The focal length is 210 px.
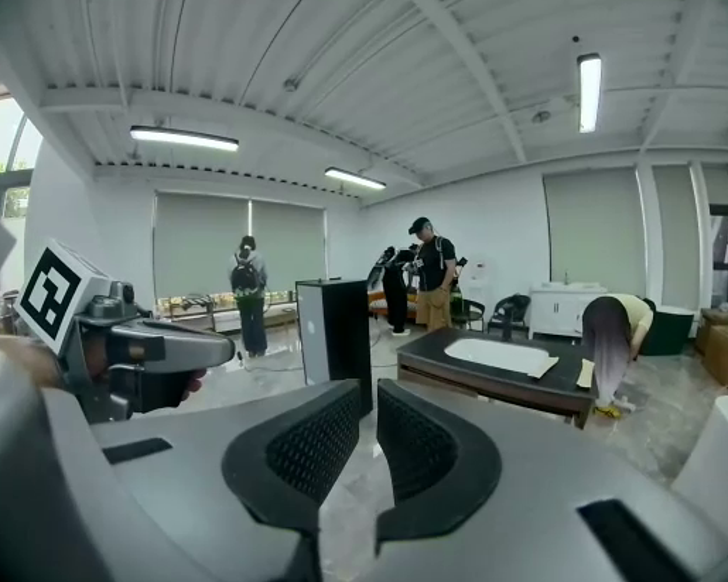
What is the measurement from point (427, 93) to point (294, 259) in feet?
12.437

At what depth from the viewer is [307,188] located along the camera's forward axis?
4260mm

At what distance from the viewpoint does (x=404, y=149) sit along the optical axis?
270.1 cm

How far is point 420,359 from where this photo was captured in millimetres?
879

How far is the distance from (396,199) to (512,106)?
3.082 meters

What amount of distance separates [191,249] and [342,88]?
3516 mm

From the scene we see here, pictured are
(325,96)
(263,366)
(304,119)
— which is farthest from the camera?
(263,366)

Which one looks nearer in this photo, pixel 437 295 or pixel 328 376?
pixel 328 376

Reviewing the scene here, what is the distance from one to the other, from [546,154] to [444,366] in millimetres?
3526

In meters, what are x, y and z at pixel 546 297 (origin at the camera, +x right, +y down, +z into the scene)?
(2.427, 0.128, 2.328)

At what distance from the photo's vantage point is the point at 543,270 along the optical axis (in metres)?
2.680

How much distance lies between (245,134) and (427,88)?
2.220 meters

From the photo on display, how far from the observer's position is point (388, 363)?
2.453 meters

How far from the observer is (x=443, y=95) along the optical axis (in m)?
1.553

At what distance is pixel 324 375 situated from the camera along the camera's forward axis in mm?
1348

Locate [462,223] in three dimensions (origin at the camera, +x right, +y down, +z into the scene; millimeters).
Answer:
(1791, -1200, 3521)

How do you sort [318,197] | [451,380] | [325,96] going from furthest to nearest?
[318,197], [325,96], [451,380]

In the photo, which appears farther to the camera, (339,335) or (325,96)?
(325,96)

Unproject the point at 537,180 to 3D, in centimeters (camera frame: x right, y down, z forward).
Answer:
(272.9, -169.8, 250.5)

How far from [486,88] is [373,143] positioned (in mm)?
1647

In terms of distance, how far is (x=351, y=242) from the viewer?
5156 millimetres

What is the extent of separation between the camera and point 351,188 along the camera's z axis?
448.3 cm

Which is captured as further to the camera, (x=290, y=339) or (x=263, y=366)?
(x=290, y=339)
